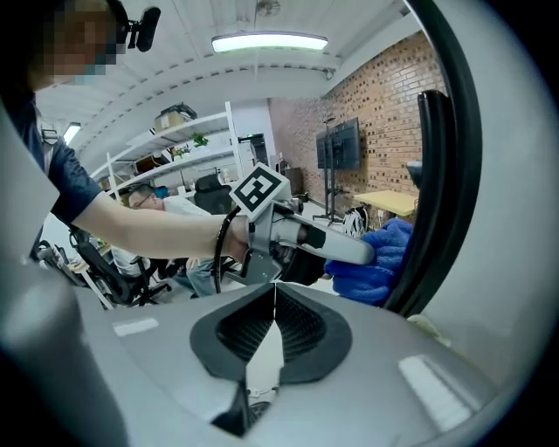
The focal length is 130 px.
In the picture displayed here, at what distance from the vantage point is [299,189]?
4.152 m

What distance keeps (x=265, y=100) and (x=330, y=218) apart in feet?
19.575

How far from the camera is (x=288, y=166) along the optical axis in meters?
4.816

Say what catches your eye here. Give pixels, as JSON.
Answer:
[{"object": "cloth", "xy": [377, 261]}]

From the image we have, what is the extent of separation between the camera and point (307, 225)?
14.8 centimetres

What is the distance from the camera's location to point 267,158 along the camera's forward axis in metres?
5.566

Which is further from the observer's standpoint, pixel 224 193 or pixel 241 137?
pixel 241 137

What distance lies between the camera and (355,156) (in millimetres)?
1508

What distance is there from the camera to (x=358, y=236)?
1.731 metres

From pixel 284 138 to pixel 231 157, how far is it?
3.579 meters

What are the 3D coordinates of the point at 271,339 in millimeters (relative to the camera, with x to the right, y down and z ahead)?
(-25, 863, 794)

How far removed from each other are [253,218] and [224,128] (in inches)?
88.97

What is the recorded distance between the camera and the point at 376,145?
4.259 ft

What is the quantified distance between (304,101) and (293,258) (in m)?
3.777

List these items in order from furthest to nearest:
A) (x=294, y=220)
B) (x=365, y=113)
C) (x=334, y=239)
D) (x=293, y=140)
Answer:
(x=293, y=140) > (x=365, y=113) > (x=294, y=220) > (x=334, y=239)

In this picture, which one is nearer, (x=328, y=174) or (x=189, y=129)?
(x=189, y=129)

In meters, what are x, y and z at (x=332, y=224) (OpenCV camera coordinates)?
(1.039, 0.044, 2.279)

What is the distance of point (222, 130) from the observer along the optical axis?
68.96 inches
